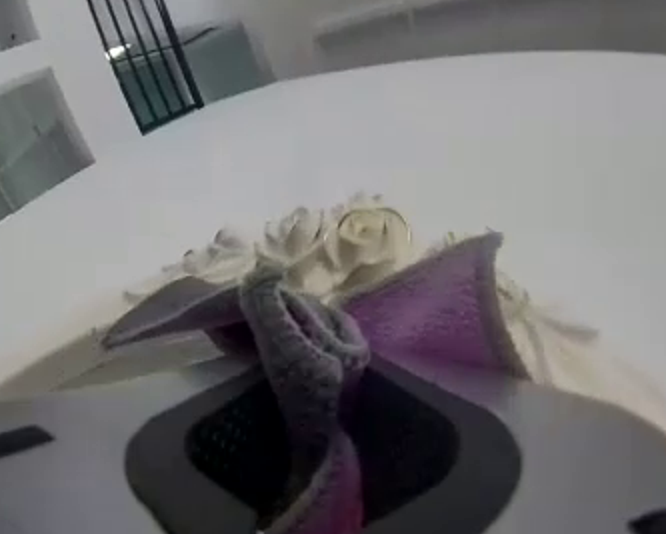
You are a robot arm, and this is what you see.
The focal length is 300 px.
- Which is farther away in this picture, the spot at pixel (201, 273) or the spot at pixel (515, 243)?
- The more distant is the spot at pixel (201, 273).
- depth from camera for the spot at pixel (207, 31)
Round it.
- 270 centimetres.
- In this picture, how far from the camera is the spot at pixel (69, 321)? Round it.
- I'd say 22 centimetres.
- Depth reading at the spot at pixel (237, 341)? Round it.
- Maybe 10 centimetres.
